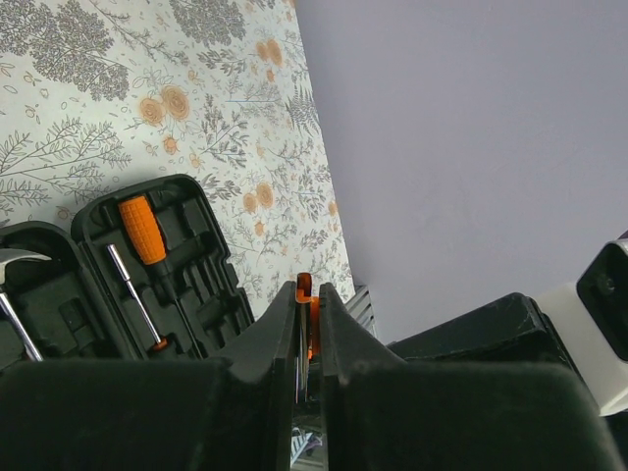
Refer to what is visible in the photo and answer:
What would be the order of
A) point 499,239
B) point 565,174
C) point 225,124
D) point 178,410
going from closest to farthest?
1. point 178,410
2. point 225,124
3. point 565,174
4. point 499,239

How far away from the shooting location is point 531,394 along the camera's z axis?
32mm

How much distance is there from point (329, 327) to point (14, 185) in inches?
12.05

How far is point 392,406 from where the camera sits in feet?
0.10

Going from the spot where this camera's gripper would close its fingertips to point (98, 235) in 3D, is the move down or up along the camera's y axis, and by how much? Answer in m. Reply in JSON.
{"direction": "up", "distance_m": 0.023}

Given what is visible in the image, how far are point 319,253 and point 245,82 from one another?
31.1 centimetres

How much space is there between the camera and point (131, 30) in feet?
1.30

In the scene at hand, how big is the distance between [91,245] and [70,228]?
0.04 m

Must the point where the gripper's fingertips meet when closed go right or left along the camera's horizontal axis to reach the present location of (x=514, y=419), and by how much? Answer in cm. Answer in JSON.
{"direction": "right", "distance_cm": 2.0}

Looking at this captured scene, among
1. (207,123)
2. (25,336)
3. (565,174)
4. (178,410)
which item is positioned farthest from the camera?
(565,174)

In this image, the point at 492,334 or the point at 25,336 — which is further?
the point at 25,336

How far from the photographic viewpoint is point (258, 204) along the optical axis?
55.4 cm

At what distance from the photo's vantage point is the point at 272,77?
63.3 centimetres

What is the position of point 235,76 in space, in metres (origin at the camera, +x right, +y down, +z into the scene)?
(-0.116, -0.235, 0.543)

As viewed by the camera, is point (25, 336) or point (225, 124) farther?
point (225, 124)

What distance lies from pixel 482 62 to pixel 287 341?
74.3 centimetres

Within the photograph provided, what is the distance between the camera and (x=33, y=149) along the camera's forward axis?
300mm

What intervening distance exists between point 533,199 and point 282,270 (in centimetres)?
48.2

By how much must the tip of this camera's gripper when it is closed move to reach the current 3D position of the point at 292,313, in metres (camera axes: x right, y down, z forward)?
(-0.003, 0.002, -0.042)

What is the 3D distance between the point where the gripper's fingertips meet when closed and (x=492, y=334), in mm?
95

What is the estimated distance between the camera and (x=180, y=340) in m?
0.37

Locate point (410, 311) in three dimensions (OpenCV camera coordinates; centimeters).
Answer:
(21.0, 15.8, 84.9)

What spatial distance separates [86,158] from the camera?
338 mm

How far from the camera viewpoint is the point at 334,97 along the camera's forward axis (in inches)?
31.35

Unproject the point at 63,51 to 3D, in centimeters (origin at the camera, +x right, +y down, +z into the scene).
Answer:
(-22.2, -16.6, 33.0)

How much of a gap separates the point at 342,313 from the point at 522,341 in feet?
0.38
